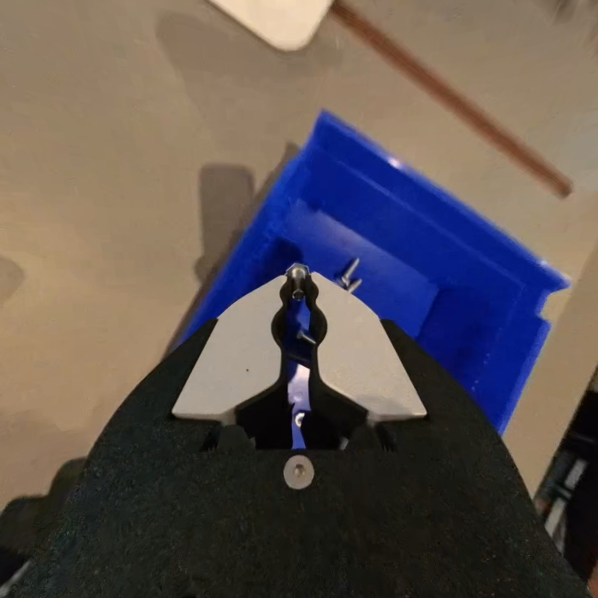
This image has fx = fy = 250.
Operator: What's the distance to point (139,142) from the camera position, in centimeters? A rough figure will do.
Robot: 23 cm
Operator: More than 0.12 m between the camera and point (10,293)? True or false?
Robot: true
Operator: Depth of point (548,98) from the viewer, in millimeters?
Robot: 297 mm
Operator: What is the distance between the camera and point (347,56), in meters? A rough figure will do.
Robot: 0.26 m
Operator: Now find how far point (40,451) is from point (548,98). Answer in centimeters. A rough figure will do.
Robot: 65 cm
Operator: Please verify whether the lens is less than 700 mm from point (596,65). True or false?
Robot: true
